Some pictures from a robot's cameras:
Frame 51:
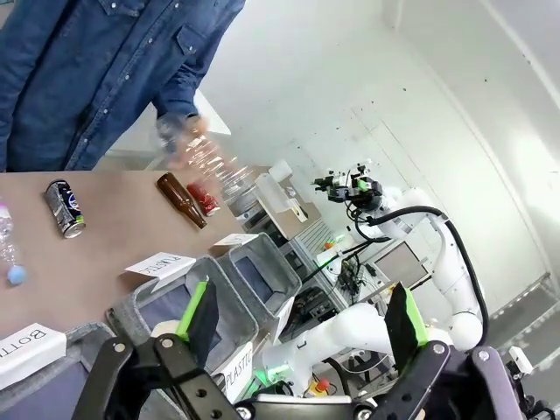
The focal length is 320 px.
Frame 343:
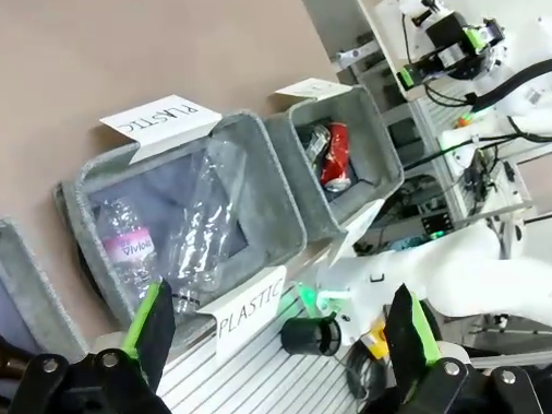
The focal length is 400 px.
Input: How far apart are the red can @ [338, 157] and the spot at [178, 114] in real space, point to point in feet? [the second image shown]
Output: 1.2 feet
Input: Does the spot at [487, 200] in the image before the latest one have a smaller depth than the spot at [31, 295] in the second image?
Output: no
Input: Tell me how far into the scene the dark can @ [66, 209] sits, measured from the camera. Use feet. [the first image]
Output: 1.7 feet
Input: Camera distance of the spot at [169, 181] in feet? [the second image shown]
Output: 1.8 feet
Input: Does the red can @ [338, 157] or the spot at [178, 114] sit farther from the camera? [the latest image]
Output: the red can @ [338, 157]
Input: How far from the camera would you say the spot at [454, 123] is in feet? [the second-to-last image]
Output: 9.3 feet
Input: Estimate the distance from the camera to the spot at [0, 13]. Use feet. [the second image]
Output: 1.3 feet
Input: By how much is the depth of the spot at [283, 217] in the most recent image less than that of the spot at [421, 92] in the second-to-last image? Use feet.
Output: 7.6 feet
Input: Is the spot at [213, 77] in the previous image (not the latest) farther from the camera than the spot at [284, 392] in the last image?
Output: yes
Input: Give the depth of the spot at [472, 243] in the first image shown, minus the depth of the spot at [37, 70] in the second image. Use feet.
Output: 8.3 feet
